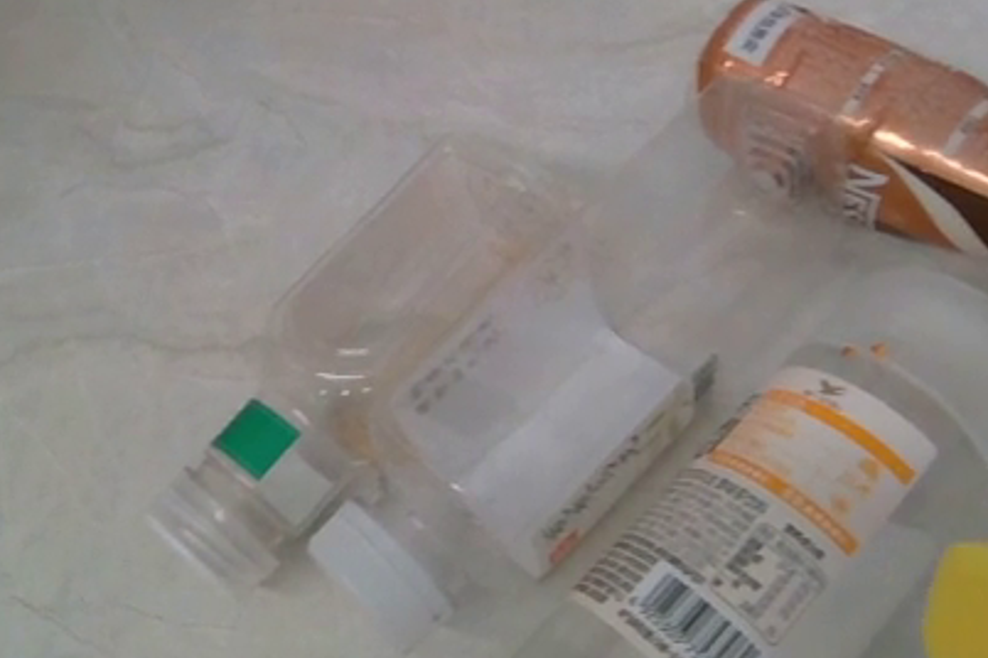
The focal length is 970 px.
Query: Would the NumPy slice img[:, :img.shape[1] // 2] include the orange-labelled bottle at [807, 531]? Format: JSON
Result: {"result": "no"}
Query: With image rows numbered from the top starting at zero, is the row number of the brown bottle at [905, 136] smaller than that of the green tag at [256, 438]? Format: JSON
Result: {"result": "yes"}
Query: In the camera image, if the gripper moves a little to the right, is it moving away from or toward the orange-labelled bottle at [807, 531]? Format: JSON
Result: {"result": "toward"}
Query: Which of the two gets the smaller horizontal pixel coordinate, the green tag at [256, 438] or the brown bottle at [905, 136]? Format: JSON
Result: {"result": "the green tag"}
Query: On a slide of this picture viewed from its reverse side, which way from the green tag at [256, 438] is the brown bottle at [905, 136], left or right? Format: JSON
Result: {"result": "left"}
